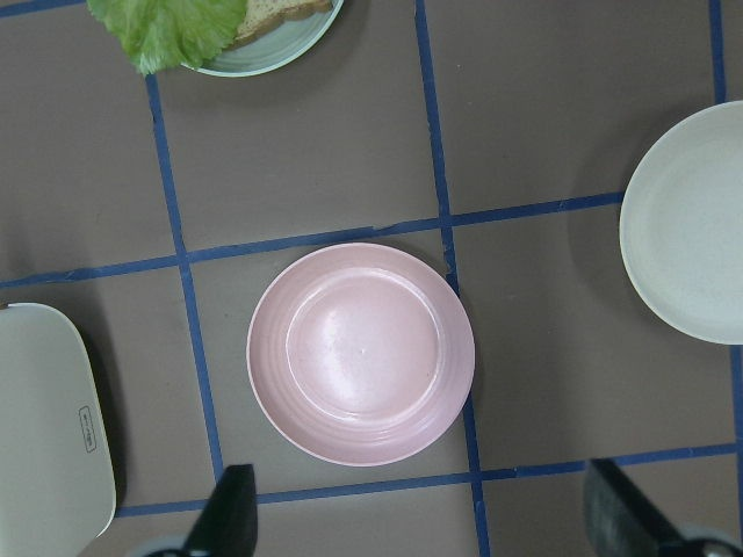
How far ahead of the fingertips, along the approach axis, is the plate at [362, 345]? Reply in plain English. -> The along-axis distance from the fingertips to the plate at [362, 345] works out to 33.5cm.
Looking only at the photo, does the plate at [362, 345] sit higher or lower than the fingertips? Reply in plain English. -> In the photo, the plate at [362, 345] appears higher than the fingertips.
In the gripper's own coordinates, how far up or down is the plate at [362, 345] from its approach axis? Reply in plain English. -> In the gripper frame, the vertical correction needed to align with the plate at [362, 345] is 4.0cm down.
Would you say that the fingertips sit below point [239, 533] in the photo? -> No.
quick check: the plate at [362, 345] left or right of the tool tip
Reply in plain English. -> The side of the gripper that the plate at [362, 345] is on is the left.
